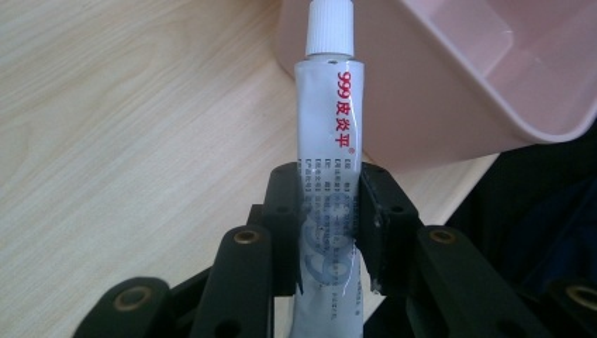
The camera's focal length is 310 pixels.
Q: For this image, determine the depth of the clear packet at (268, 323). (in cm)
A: I can't find the clear packet in this picture.
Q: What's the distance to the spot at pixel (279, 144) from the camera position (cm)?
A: 22.8 cm
